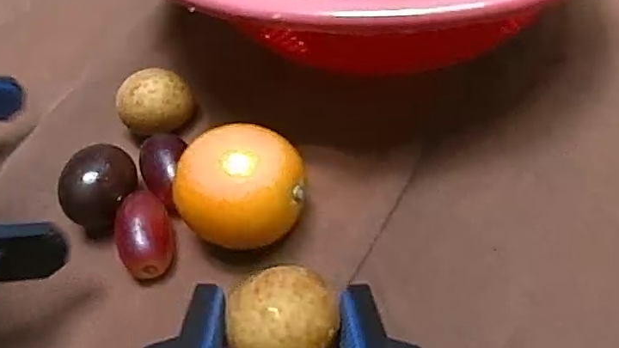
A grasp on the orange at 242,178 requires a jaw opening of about 35 millimetres.
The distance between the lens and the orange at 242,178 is 134 millimetres.
